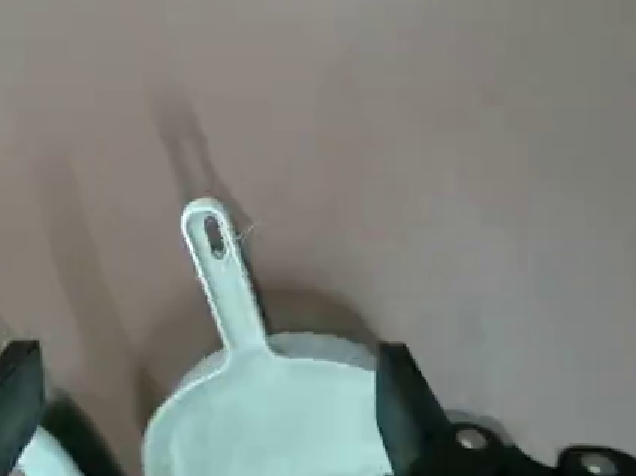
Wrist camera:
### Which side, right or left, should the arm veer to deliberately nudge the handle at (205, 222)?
left

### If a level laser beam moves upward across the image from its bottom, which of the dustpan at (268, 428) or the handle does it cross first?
the dustpan

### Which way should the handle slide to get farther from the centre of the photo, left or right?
left

